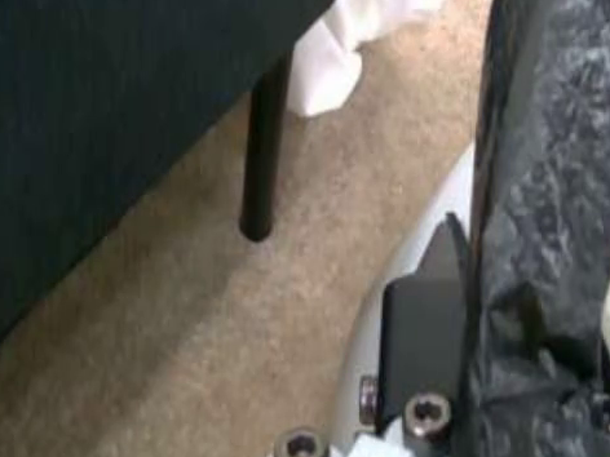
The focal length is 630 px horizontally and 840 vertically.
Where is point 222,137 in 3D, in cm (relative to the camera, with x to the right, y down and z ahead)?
(-6.5, -5.6, 55.1)

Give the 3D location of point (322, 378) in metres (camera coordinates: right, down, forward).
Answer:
(0.014, 0.084, 0.472)

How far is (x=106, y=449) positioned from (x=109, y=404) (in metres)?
0.023

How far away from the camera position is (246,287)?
0.495m

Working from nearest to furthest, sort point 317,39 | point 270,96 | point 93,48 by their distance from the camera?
point 93,48, point 270,96, point 317,39

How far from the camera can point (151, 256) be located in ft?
1.623

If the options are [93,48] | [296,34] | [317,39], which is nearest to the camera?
[93,48]

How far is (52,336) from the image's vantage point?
459mm

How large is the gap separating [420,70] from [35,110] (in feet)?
1.492

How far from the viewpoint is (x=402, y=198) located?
1.815 feet

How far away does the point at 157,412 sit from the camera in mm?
446

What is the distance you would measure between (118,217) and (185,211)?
0.231 meters

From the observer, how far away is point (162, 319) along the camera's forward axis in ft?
1.557

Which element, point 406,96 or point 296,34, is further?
point 406,96

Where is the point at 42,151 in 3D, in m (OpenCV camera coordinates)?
(-0.086, -0.019, 0.231)

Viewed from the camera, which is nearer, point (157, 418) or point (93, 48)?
point (93, 48)

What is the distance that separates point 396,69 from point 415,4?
0.449 feet

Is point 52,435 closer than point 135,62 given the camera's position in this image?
No

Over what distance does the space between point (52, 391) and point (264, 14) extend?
251mm

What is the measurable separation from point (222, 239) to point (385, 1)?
186mm

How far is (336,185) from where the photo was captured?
54.8 centimetres

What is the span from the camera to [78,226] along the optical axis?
26.6 centimetres

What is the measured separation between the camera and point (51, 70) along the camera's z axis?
0.712 feet
